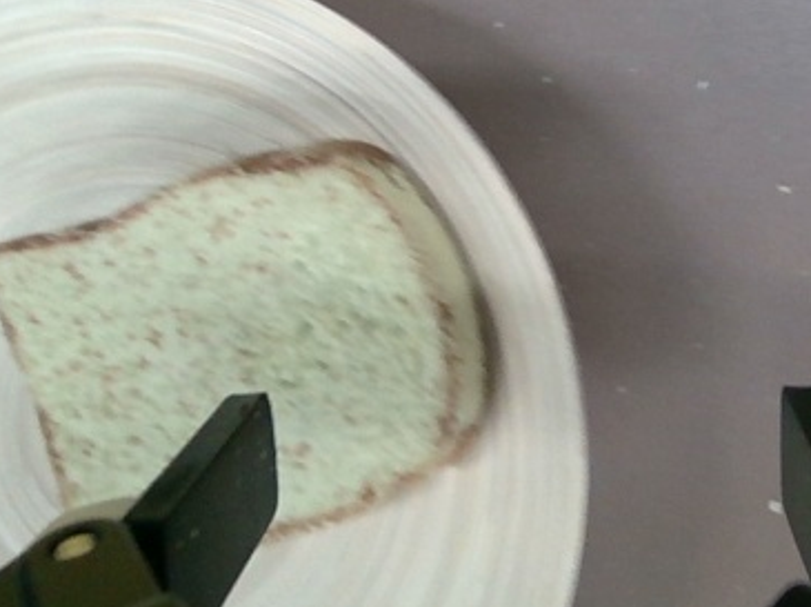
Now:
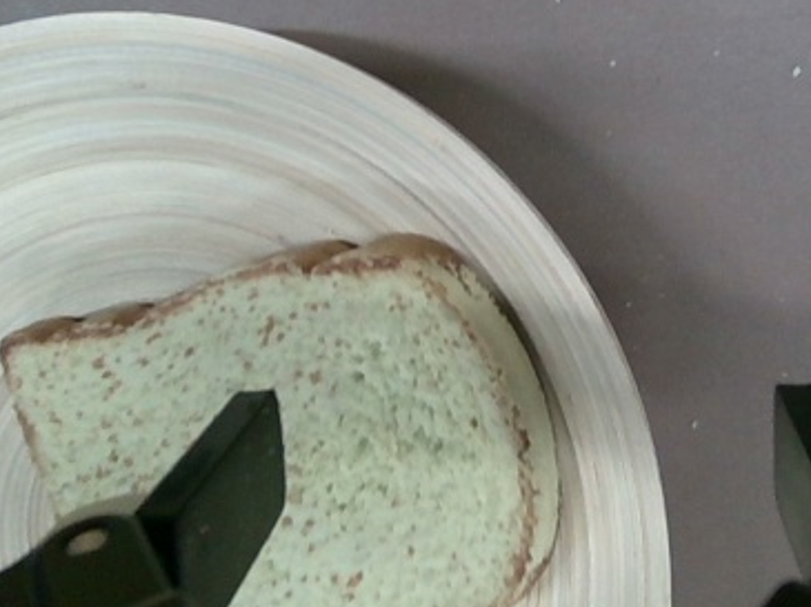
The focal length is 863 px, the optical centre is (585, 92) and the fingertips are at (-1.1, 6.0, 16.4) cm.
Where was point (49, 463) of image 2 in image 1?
[29, 359]
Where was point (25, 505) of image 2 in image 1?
[11, 404]
